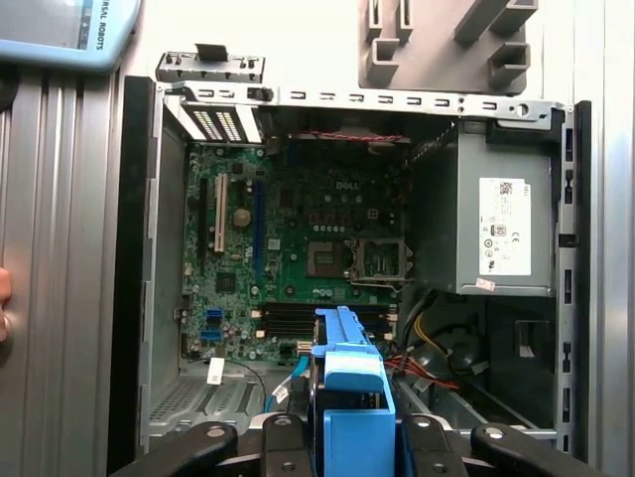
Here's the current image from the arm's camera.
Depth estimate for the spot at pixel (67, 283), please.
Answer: It's 44.9 cm away.
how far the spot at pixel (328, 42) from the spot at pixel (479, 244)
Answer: I'd say 31.3 cm.
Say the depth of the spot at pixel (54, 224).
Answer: I'd say 45.0 cm.
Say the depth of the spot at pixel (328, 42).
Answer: 47.0 cm, roughly.
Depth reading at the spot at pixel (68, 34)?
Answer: The camera is 42.6 cm from the spot at pixel (68, 34).
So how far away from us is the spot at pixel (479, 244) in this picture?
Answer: It's roughly 31.0 cm from the lens.
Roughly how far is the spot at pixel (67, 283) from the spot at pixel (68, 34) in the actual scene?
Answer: roughly 27.6 cm
